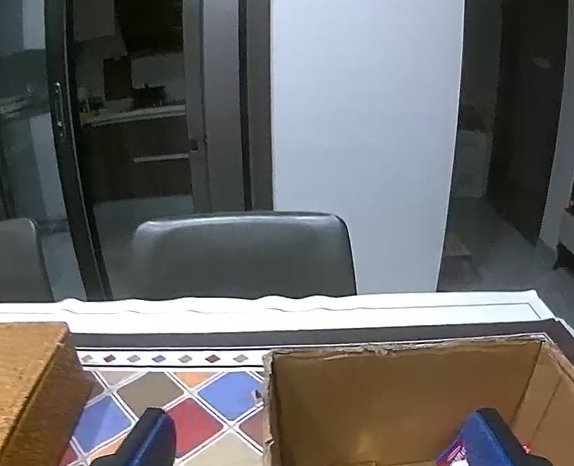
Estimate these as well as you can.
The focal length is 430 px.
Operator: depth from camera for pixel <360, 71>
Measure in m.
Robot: Approx. 1.233 metres.
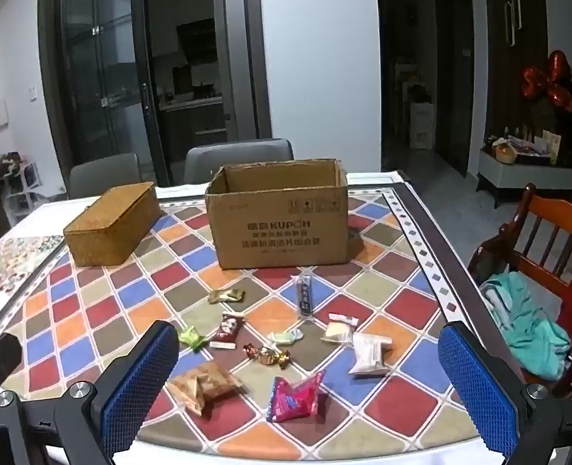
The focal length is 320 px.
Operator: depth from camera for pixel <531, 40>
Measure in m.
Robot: Approx. 1.645 metres.
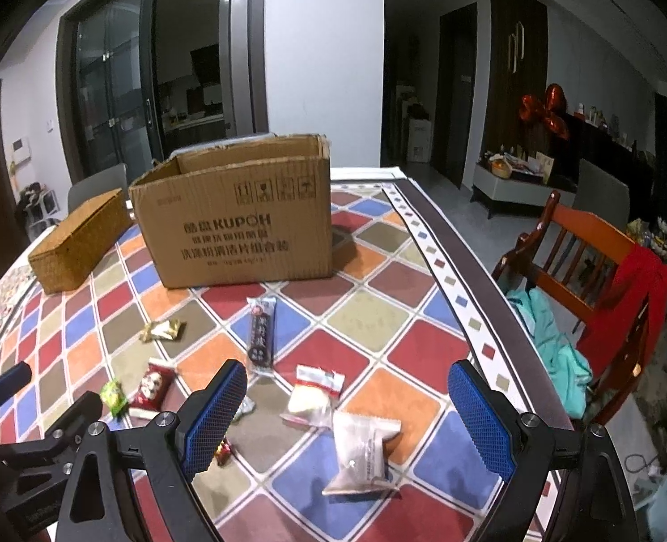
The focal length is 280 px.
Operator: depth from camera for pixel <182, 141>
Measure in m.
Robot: Approx. 2.878 metres.
